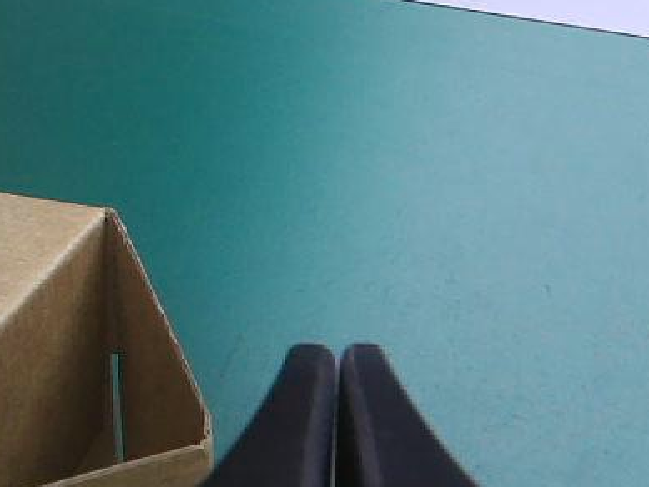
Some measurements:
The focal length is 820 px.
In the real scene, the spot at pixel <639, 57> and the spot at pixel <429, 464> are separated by 516 mm, point to point.
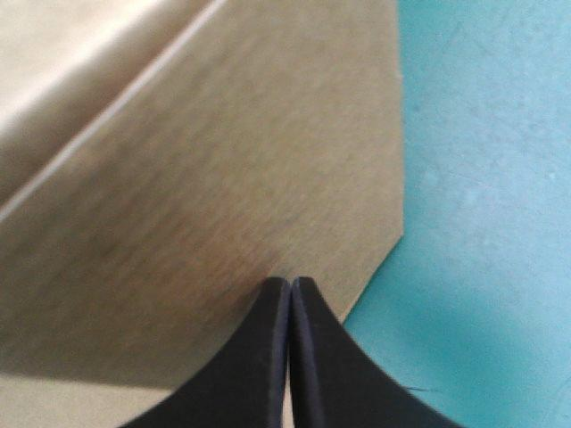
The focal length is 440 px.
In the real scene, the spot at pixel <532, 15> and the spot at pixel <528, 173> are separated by 81 mm, point to point.
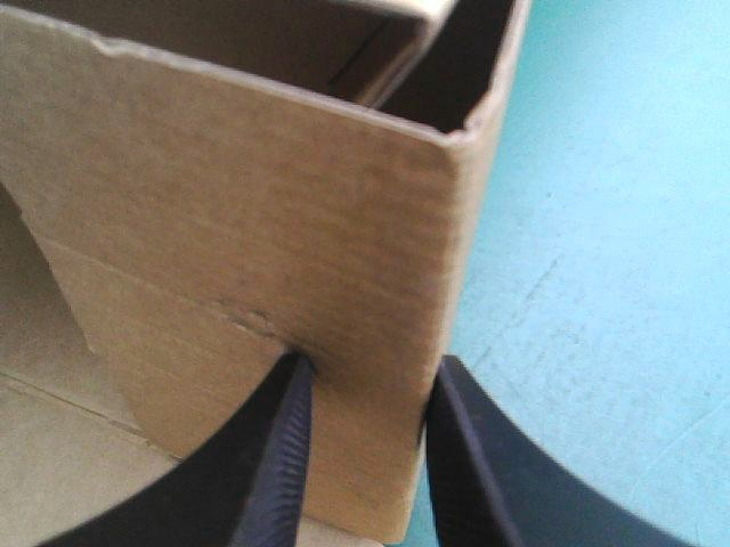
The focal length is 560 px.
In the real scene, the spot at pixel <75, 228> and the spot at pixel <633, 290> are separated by 228 mm, point to point.
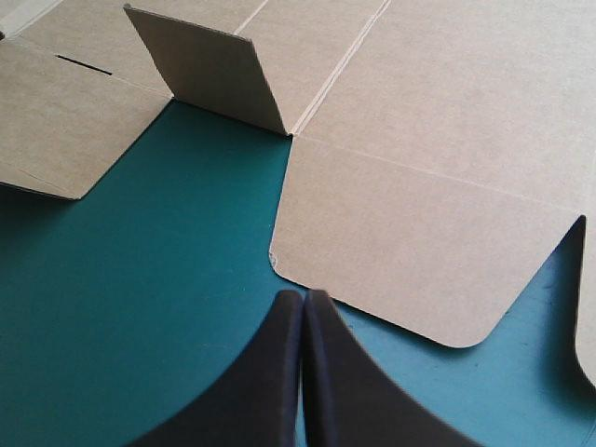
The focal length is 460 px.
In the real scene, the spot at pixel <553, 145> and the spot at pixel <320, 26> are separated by 199 mm, point to point.
